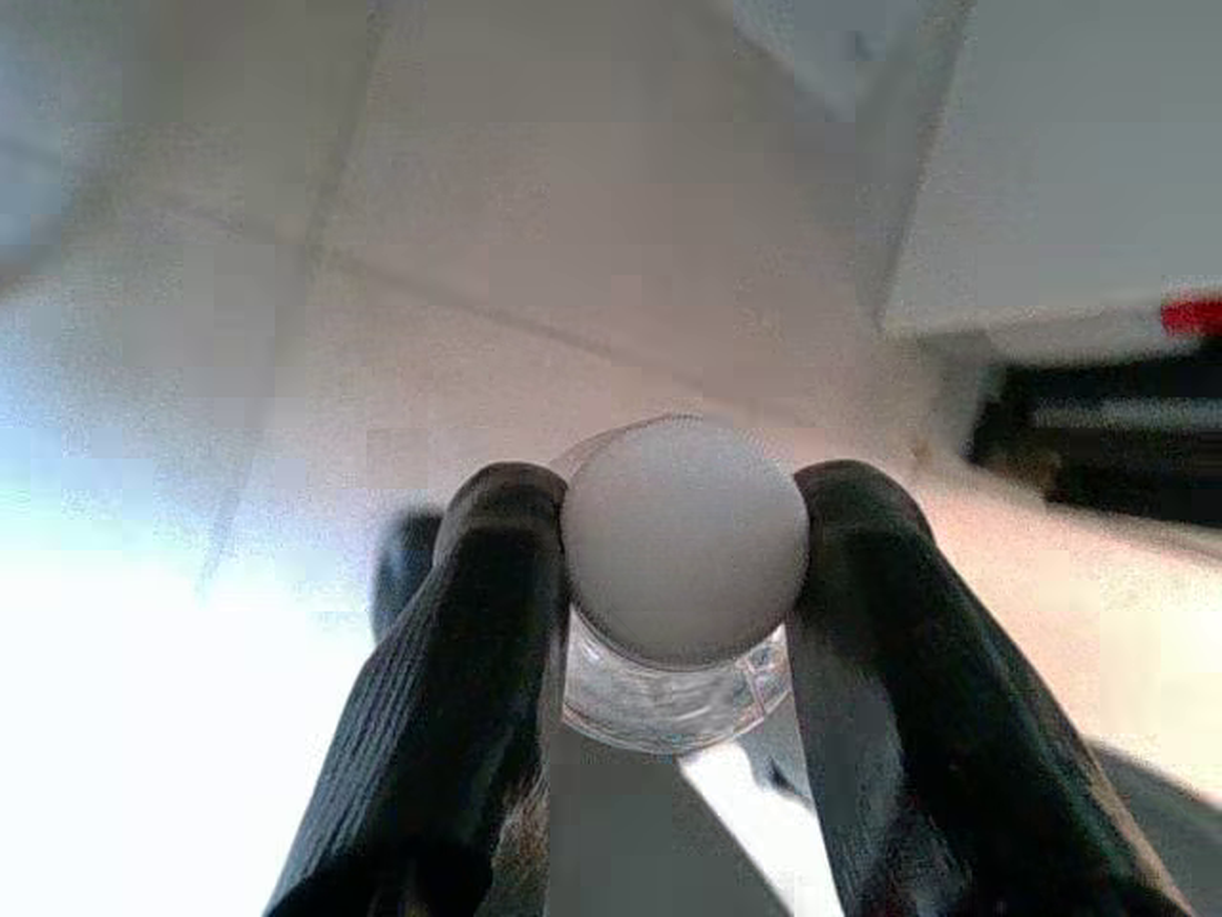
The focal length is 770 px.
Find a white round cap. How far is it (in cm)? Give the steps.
Location: (684, 530)
Endpoints: (665, 418), (709, 663)
Size in pixels = sqrt((709 - 665)**2 + (663 - 418)**2) = 249 px
Real size ~ 2.9 cm
Distance = focal length * real size / size in pixels = 770 * 2.9 / 249 = 9.0 cm
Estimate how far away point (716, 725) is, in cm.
11.6
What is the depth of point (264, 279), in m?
0.570
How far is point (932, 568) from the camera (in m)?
0.073
